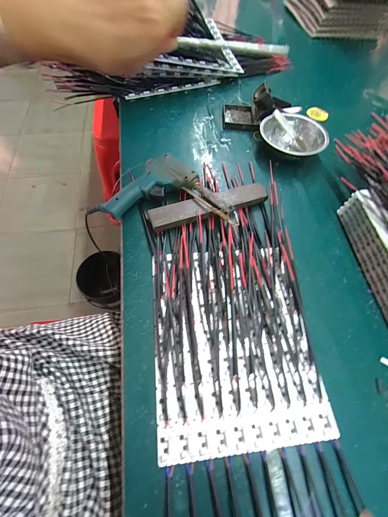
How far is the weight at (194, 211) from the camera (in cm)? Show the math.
Opposite edges: (149, 221), (266, 190)
Physical size ~ 19.9 cm
Apparent size = sqrt((266 - 149)**2 + (221 - 190)**2) = 121 px
Focal length ~ 240 px
Distance = focal length * physical size / apparent size = 240 * 19.9 / 121 = 39.5 cm
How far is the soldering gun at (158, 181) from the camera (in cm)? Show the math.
Opposite edges: (86, 210), (236, 215)
Physical size ~ 24.9 cm
Apparent size = sqrt((236 - 86)**2 + (215 - 210)**2) = 150 px
Distance = focal length * physical size / apparent size = 240 * 24.9 / 150 = 39.8 cm
